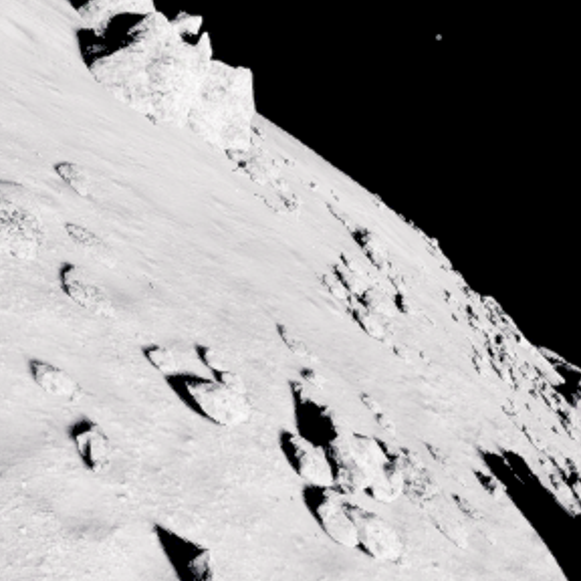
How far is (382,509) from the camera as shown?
12404 millimetres

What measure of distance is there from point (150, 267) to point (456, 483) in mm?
8483

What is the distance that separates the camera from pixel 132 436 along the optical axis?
954cm

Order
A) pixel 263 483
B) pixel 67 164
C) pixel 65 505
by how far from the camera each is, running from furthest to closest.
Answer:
pixel 67 164, pixel 263 483, pixel 65 505

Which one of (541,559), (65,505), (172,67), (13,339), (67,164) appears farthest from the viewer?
(172,67)

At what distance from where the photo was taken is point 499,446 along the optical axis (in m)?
19.9

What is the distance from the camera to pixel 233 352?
13.1 meters

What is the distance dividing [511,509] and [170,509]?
10645 millimetres

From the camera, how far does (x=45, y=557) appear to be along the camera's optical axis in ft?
24.4

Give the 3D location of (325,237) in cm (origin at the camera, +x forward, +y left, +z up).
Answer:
(2415, -140, 209)

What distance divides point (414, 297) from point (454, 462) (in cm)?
1172

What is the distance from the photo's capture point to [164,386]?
10865 millimetres

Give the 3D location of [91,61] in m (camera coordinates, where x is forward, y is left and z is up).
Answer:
(20.44, 6.21, 7.31)

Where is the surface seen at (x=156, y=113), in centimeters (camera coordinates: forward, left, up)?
(2083, 424, 576)

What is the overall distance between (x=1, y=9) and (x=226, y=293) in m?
12.0

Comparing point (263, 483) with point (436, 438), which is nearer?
point (263, 483)

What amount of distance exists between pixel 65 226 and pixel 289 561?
692 cm

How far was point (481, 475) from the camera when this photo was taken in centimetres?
1704

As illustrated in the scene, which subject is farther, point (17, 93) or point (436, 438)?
point (436, 438)

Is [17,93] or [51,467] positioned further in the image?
[17,93]

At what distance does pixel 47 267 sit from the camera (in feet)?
36.6

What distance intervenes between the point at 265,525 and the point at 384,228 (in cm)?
2748

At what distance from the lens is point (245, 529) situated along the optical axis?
9.61 m
